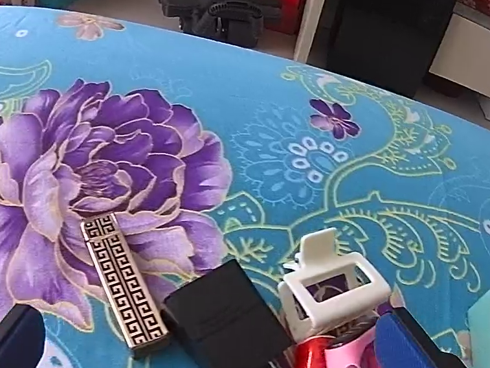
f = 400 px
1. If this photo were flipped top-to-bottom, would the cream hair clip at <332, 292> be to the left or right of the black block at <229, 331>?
right
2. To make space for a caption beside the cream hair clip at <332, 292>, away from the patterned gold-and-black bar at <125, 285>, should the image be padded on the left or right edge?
right
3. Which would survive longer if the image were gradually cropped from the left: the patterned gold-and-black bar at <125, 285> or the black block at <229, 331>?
the black block
